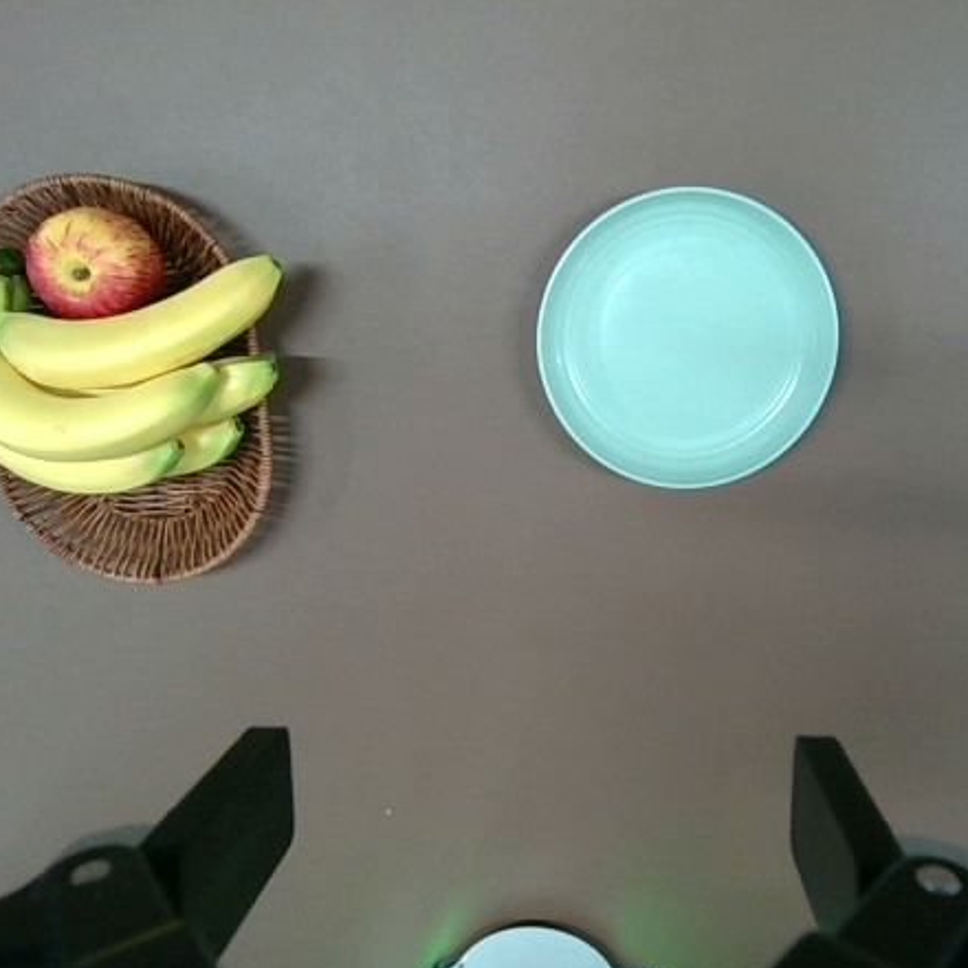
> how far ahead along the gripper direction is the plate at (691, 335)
426 mm
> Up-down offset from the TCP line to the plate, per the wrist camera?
up by 110 mm
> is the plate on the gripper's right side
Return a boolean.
true
